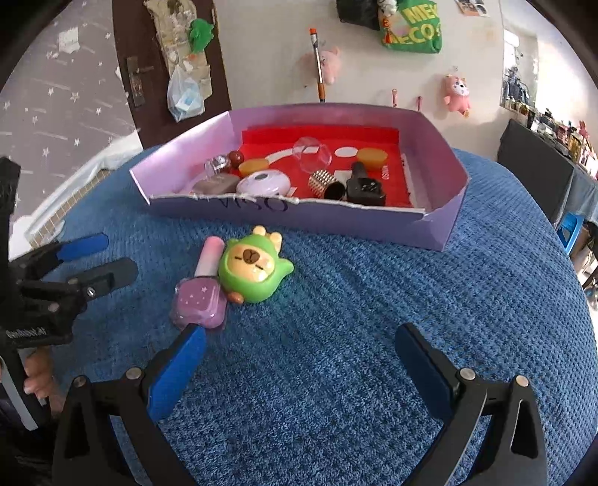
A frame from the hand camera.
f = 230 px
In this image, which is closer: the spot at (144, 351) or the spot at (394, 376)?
The spot at (394, 376).

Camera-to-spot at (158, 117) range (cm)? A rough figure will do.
76 cm.

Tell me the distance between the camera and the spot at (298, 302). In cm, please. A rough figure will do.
15 cm.

